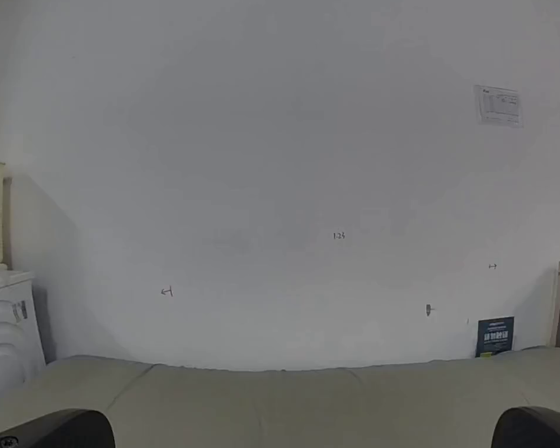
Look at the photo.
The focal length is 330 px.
Operator: Compare the depth of pixel column 452, row 382 and pixel column 37, row 259; which is closer to the camera?
Robot: pixel column 452, row 382
Operator: I'd like the distance from the camera to pixel column 497, row 169.
Robot: 109.8 cm
Operator: How far does the camera sit from pixel column 157, row 13?
Robot: 119.2 cm
Operator: Quick one: depth of pixel column 287, row 332?
Robot: 115.6 cm
Operator: If you measured straight from pixel column 157, row 13 to pixel column 287, row 332 with a ruler, what would you get?
Robot: 139.9 cm
Operator: From the camera, how far is pixel column 68, row 168?
Robot: 122.9 cm
